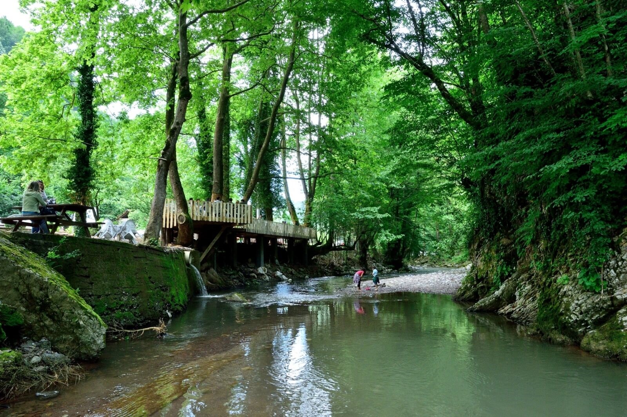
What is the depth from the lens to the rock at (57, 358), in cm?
434.8
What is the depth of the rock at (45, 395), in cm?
378.0
